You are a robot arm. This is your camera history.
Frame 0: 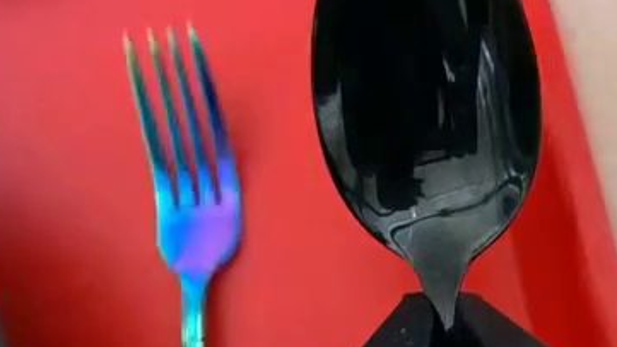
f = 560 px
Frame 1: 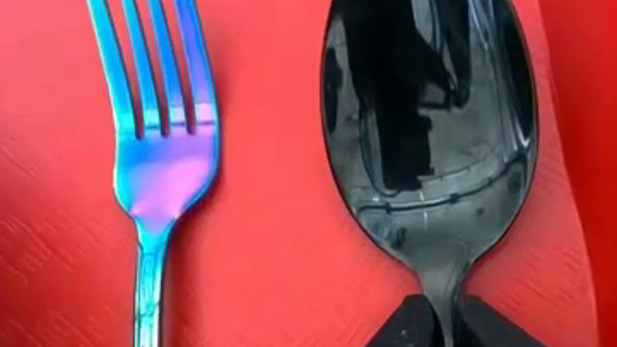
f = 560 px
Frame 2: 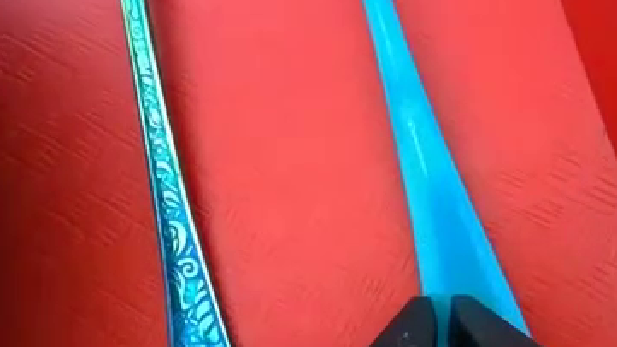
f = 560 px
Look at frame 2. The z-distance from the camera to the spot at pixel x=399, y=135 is 11.7 centimetres.
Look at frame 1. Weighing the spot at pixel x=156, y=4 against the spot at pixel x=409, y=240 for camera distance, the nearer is the spot at pixel x=409, y=240.
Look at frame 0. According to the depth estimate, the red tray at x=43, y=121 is 19.7 centimetres from the camera.
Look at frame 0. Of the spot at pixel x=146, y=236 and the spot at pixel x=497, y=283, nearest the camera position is the spot at pixel x=497, y=283.
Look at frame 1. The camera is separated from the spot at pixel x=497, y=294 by 10.4 centimetres.
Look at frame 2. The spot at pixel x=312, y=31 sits 13.0 centimetres from the camera.
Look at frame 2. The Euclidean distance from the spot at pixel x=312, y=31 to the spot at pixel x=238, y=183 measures 3.8 centimetres.
